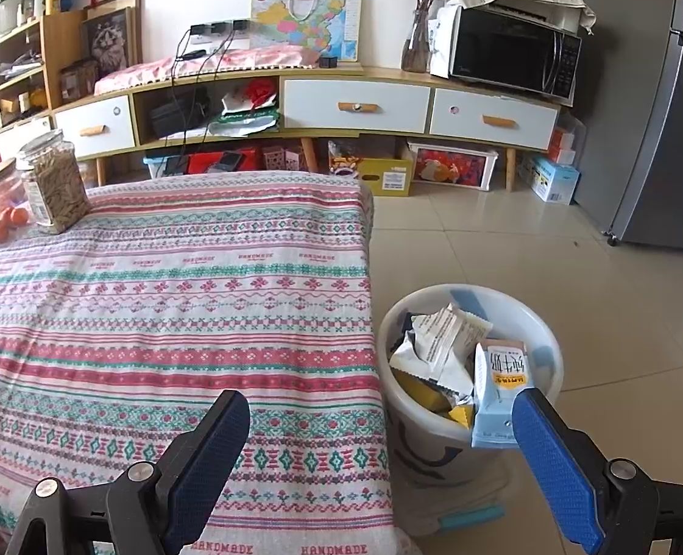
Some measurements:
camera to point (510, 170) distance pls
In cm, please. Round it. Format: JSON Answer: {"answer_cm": 131}
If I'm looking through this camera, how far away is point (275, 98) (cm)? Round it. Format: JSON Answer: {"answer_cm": 116}
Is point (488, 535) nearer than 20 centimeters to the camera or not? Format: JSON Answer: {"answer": false}
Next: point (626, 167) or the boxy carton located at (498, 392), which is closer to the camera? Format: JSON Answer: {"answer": "boxy carton located at (498, 392)"}
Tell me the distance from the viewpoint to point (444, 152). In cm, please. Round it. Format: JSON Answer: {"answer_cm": 127}
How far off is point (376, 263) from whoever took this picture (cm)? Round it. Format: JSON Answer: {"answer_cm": 96}
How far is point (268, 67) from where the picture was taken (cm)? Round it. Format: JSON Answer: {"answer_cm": 106}
